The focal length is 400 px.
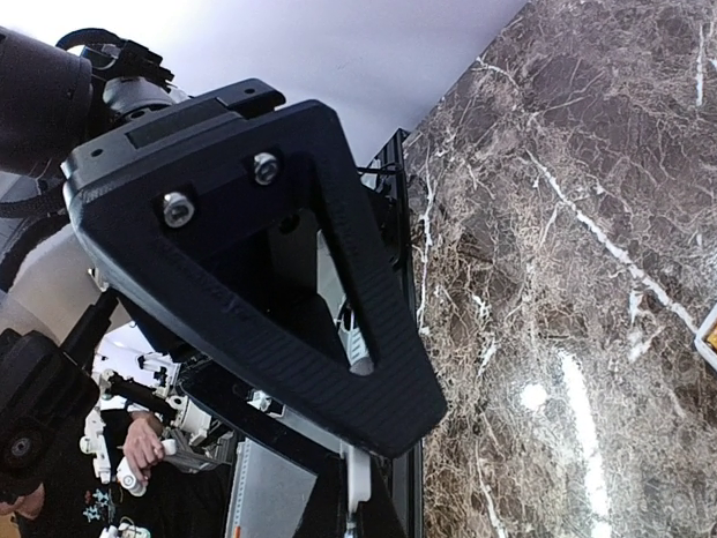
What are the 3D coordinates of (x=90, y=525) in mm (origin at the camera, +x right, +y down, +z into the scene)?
(-596, 577, 614)

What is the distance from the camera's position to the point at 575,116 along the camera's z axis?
0.298 metres

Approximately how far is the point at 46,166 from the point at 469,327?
0.314 m

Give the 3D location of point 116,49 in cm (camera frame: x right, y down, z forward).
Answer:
(-13.2, -12.0, 16.5)

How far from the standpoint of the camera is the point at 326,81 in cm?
59.5

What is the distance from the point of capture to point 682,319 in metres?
0.166

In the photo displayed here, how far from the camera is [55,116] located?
10.9cm

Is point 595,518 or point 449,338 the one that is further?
point 449,338

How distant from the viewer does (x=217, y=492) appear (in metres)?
0.838

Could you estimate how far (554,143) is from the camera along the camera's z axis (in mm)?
312

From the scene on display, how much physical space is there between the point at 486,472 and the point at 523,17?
0.537 metres

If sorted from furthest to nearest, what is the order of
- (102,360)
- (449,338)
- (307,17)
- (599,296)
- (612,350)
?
(102,360) → (307,17) → (449,338) → (599,296) → (612,350)

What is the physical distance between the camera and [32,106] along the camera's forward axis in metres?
0.099

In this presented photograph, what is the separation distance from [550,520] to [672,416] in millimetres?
93

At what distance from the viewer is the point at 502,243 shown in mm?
329

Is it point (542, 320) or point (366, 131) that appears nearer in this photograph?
point (542, 320)

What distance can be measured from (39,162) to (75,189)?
0.084 meters

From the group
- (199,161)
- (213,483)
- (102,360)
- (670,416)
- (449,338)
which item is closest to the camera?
(199,161)

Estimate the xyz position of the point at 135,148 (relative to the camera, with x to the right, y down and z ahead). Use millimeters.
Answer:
(-53, -29, 80)

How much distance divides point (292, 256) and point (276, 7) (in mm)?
544

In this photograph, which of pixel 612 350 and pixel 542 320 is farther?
pixel 542 320

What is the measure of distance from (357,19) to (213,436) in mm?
970

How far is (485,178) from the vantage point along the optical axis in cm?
38.9
